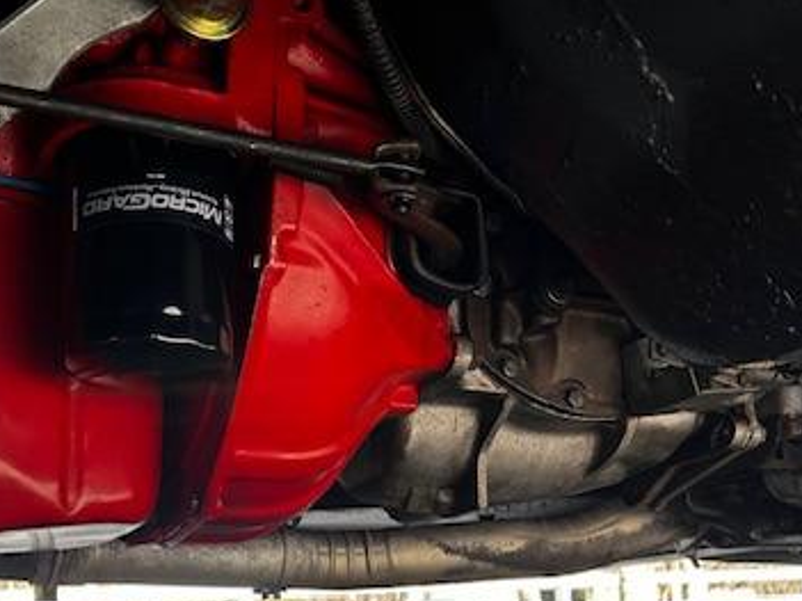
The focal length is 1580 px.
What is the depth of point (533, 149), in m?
0.808
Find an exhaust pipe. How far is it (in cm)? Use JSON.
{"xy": [298, 554], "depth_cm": 118.1}
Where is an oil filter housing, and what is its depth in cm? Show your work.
Position in the image: (154, 254)
Opposite edges: (140, 135), (167, 378)
Size in the image = √((167 − 140)² + (378 − 135)²) = 244 px
Actual size ≈ 12.7 cm
Depth = focal length × actual size / size in the image = 1580 × 12.7 / 244 = 82.2 cm
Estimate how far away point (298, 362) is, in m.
0.899
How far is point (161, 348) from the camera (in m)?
0.815
